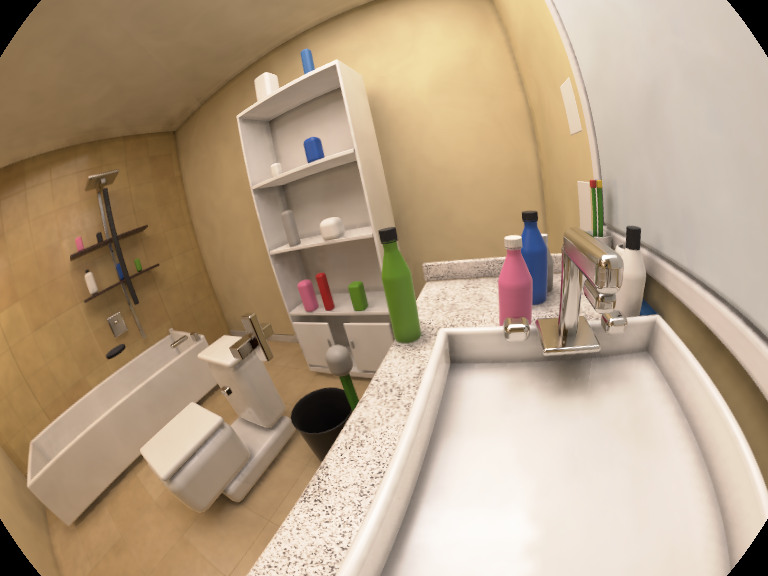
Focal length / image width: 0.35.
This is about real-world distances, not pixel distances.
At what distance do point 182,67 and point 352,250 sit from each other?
81.82 inches

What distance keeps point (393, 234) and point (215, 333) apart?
3176mm

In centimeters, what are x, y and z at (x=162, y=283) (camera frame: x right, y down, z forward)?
(-235.2, -4.8, 219.3)

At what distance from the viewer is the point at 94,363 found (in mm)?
1371

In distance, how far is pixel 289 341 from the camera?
2.636 meters

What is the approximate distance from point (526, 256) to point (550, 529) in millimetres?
525

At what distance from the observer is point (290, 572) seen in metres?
0.158

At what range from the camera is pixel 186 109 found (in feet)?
5.978

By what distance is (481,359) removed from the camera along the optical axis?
434mm

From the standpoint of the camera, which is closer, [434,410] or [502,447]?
[502,447]

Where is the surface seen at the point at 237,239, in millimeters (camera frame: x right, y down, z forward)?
(-1444, -478, 2366)

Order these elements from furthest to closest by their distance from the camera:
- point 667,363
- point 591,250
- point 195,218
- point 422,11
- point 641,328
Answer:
point 195,218, point 422,11, point 641,328, point 667,363, point 591,250

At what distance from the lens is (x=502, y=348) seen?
41.2 cm

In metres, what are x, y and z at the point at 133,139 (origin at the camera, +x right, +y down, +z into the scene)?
(-2.670, -1.583, 1.665)

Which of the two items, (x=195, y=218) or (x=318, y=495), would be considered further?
(x=195, y=218)

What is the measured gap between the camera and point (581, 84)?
16.91 inches

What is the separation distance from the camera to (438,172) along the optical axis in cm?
154.6

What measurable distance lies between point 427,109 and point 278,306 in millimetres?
2136

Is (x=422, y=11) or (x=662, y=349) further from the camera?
(x=422, y=11)

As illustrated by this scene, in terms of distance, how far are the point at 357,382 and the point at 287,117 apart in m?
1.960

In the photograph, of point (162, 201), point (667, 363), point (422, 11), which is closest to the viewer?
point (667, 363)

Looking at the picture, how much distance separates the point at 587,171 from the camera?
25.91 inches

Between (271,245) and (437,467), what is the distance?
5.619 feet
